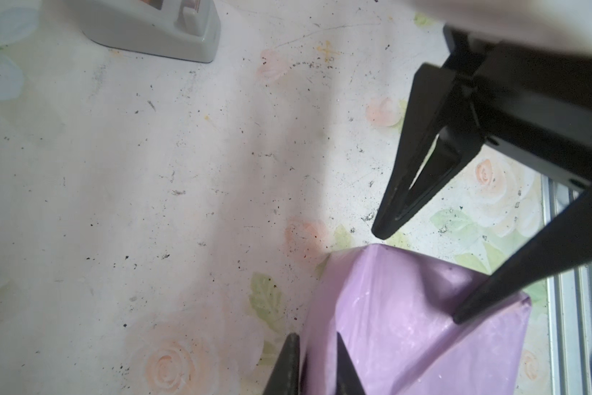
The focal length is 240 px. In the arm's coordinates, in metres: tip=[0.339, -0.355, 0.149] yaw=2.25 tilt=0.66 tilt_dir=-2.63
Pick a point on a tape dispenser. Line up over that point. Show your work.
Tape dispenser: pixel (155, 30)
Where the gripper would land: (312, 350)
Gap right in the image ≈ -0.125 m
Gap up in the image ≈ 0.218 m
Image right, in the arm's axes = (cos(yaw), sin(yaw)) = (cos(2.25), sin(2.25)) = (-0.628, 0.778)
Image up, in the arm's axes = (-sin(yaw), cos(yaw)) = (-0.778, -0.628)
Move = gap right × image right + gap up × image up = -0.125 × (-0.628, 0.778) + 0.218 × (-0.778, -0.628) = (-0.091, -0.234) m
New position = tip + move = (0.339, -0.355) + (-0.091, -0.234) = (0.248, -0.589) m
Distance to move = √((-0.091)² + (-0.234)²) = 0.251 m
Lined up already (within 0.02 m)? 0.251 ≥ 0.02, so no
